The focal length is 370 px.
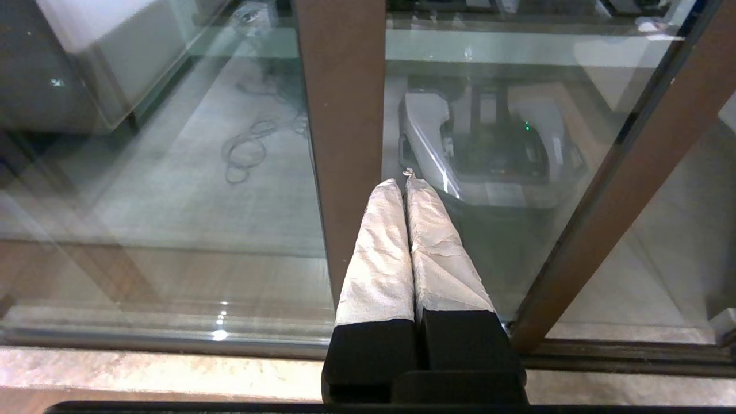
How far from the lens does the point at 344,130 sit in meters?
0.391

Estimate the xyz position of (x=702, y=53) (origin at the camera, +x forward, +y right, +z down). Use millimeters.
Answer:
(382, 345, -164)

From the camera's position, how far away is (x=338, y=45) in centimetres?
32.4

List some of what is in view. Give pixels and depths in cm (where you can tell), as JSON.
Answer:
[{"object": "floor track", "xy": [172, 338]}, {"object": "brown post", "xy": [342, 115], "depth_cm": 37.8}]

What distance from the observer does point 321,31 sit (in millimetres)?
313

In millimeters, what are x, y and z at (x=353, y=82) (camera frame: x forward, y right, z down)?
(351, -14, -122)

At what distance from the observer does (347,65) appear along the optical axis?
13.30 inches

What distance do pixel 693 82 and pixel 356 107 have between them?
14.76 inches

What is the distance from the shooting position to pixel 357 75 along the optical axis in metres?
0.345

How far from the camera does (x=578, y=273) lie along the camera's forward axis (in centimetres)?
68.1

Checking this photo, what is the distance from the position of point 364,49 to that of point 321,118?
0.272 ft

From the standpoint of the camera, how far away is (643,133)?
1.502 ft

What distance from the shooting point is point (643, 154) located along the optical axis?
0.482m

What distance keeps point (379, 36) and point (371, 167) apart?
150 mm

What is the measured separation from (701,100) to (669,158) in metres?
0.086
